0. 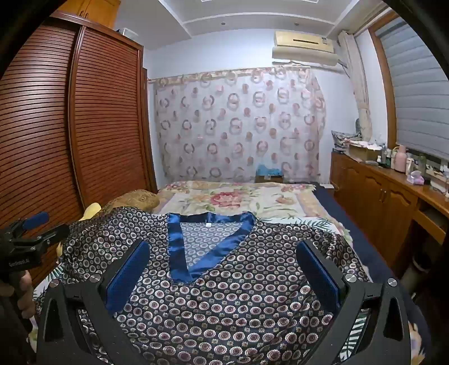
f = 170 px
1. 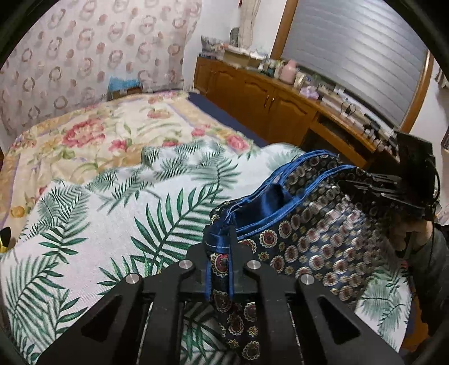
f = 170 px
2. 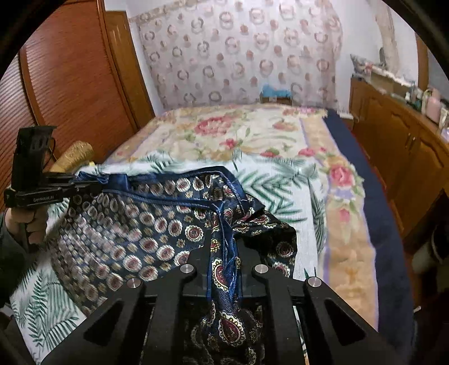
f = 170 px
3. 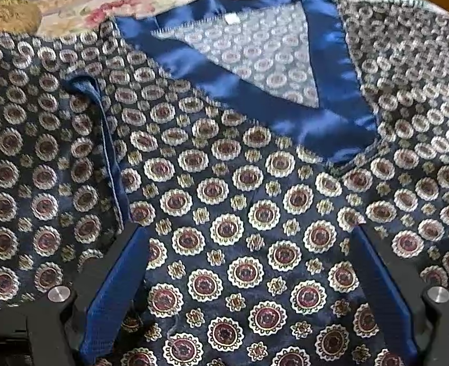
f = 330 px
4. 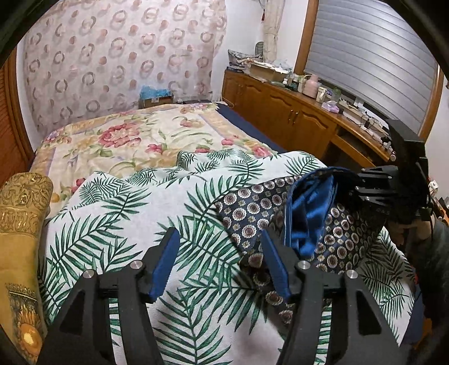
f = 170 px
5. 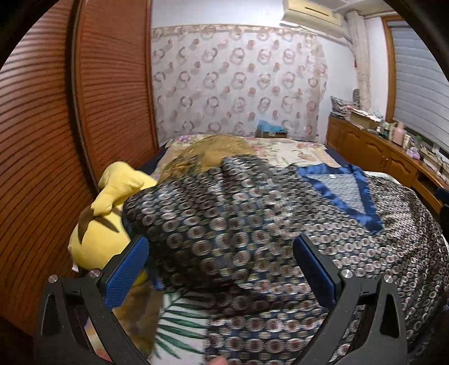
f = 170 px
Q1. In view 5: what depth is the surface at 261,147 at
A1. ~1278 mm.

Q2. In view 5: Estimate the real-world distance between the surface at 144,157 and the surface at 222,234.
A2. ~1039 mm.

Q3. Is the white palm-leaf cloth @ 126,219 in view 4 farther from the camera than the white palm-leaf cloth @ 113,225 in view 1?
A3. Yes.

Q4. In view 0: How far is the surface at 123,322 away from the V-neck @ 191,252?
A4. ~205 mm.

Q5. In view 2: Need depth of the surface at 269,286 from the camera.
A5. ~68 mm.

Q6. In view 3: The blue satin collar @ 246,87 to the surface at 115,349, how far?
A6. ~185 mm.

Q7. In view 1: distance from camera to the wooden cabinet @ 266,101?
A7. ~1255 mm.

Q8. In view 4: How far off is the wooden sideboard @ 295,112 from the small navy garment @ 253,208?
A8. ~1377 mm.

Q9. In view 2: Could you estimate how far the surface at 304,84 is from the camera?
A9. ~1466 mm.

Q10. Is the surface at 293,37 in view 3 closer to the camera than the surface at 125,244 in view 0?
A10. Yes.

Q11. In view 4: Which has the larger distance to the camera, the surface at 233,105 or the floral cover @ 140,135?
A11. The surface at 233,105.

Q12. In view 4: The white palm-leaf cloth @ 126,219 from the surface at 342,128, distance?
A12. ~1389 mm.

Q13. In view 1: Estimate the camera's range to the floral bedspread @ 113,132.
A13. ~681 mm.

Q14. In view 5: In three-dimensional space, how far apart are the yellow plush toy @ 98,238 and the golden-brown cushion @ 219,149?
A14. ~354 mm.

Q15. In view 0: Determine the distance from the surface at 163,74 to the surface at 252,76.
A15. ~1230 mm.

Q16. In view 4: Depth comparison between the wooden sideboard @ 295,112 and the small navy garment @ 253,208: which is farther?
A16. The wooden sideboard.

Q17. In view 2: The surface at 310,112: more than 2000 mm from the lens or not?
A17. No.

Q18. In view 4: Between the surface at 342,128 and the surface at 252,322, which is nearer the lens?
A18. The surface at 252,322.

